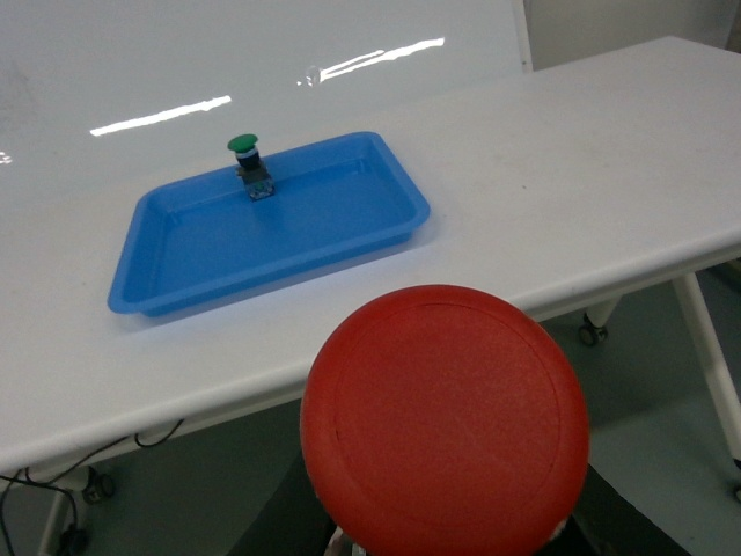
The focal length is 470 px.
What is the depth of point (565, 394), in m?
0.065
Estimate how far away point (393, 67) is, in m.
0.766
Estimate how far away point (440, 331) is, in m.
0.067
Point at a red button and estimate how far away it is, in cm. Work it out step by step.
Position in the image: (446, 421)
Edges: (300, 420), (587, 420)
Apparent span = 587 - 300 = 287 px
Physical span ≈ 4.0 cm
Distance from the camera = focal length * physical span / apparent span = 470 * 4.0 / 287 = 6.6 cm
